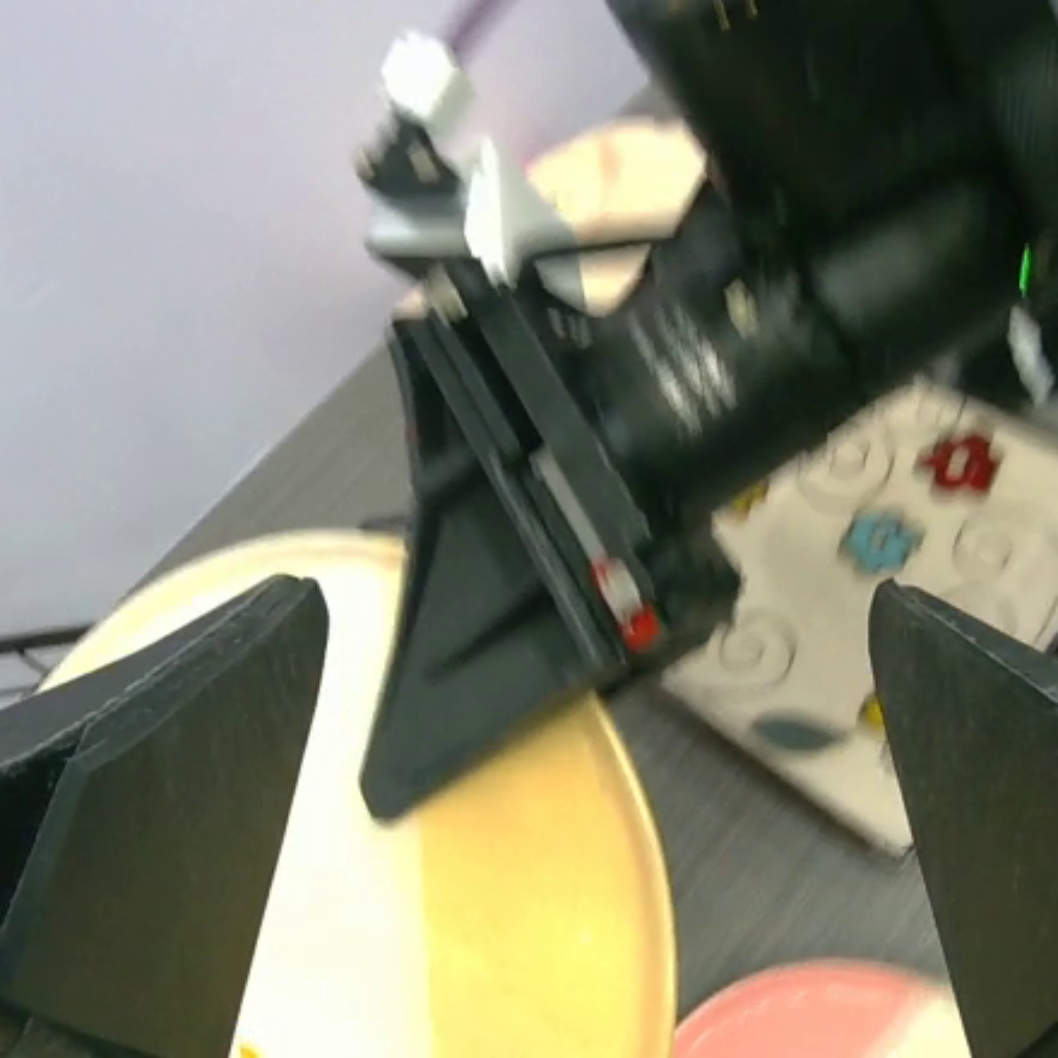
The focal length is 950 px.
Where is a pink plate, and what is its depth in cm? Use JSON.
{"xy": [816, 1008], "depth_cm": 38.5}
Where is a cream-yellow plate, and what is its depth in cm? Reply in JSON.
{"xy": [501, 924], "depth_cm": 22.7}
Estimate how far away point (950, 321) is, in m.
0.202
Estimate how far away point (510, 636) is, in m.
0.220
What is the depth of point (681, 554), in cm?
20.9
